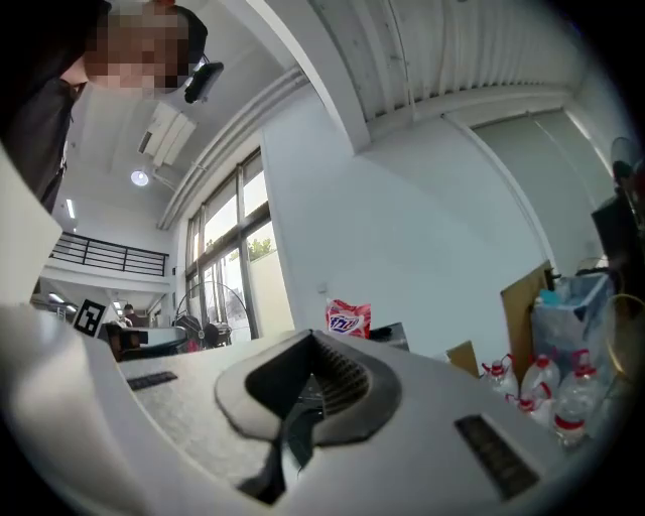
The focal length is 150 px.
Question: Say how much deeper the spot at (299, 131) sits than the spot at (347, 284).
a) 1.0 m
b) 0.6 m
Answer: b

Question: Straight-line distance, the spot at (383, 282) to the spot at (347, 284)?
a) 0.1 m
b) 0.5 m
c) 0.3 m
d) 0.2 m
Answer: c

Question: Say whether the spot at (255, 281) is located less than 1 m from the camera that shot this.
a) Yes
b) No
Answer: b

Question: camera to the spot at (227, 244) distance pls
a) 2.6 m
b) 9.6 m
c) 5.0 m
d) 1.3 m
Answer: a

Question: Let me know the depth of the spot at (186, 202).
a) 3.5 m
b) 6.3 m
Answer: a

Question: Estimate the true distance between the spot at (389, 299) and the spot at (227, 244).
a) 1.3 m
b) 2.7 m
Answer: b

Question: What's the depth to the spot at (383, 282)?
a) 1.1 m
b) 0.7 m
Answer: a

